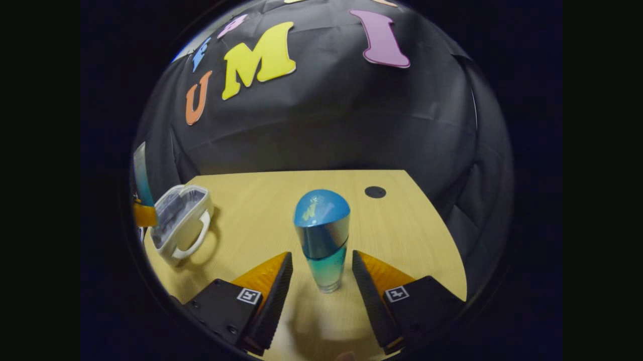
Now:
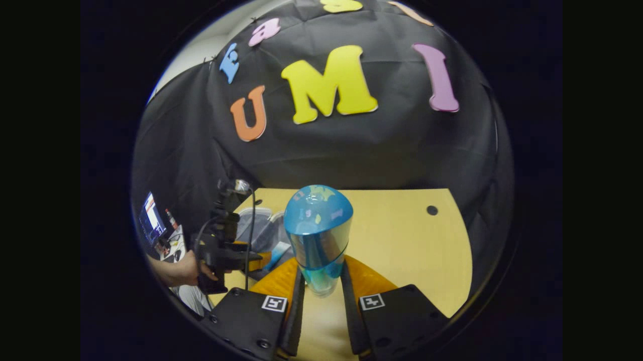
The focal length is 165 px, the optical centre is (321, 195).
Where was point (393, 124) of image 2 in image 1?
[315, 86]
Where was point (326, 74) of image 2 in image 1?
[255, 49]
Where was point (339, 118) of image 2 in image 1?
[259, 86]
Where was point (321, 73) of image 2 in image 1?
[252, 49]
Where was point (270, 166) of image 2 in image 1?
[201, 147]
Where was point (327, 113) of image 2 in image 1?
[248, 83]
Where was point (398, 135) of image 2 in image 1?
[322, 97]
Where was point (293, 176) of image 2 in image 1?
[219, 158]
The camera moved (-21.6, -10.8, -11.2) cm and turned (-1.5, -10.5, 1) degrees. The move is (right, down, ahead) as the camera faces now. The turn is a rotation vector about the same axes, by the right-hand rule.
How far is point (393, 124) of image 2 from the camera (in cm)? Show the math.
In image 1: (315, 86)
Lens distortion: too large to triangulate
Depth by eye: about 51.8 cm
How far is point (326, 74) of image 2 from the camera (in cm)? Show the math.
In image 1: (255, 49)
Lens distortion: too large to triangulate
Depth by eye: about 46.5 cm
